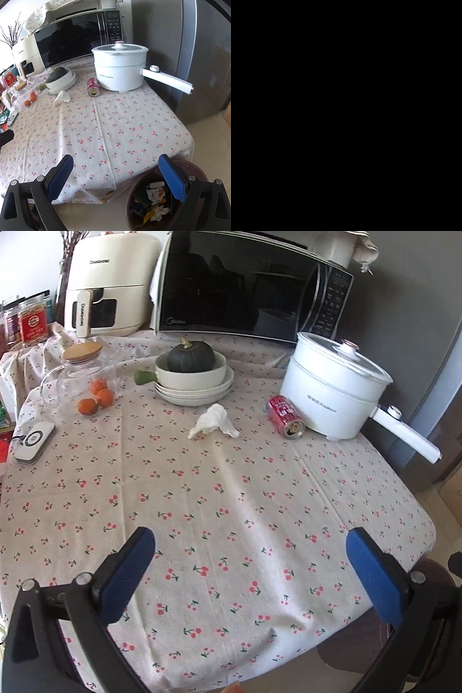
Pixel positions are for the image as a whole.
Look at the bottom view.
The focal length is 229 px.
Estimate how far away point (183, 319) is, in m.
0.402
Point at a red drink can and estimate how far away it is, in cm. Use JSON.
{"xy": [285, 415], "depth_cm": 41.3}
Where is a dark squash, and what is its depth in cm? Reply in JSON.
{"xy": [190, 358], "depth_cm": 39.4}
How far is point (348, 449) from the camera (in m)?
0.473
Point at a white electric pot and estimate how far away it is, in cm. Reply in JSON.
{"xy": [330, 395], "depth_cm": 40.2}
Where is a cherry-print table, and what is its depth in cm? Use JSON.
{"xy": [223, 499], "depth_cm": 31.6}
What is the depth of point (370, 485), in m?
0.402
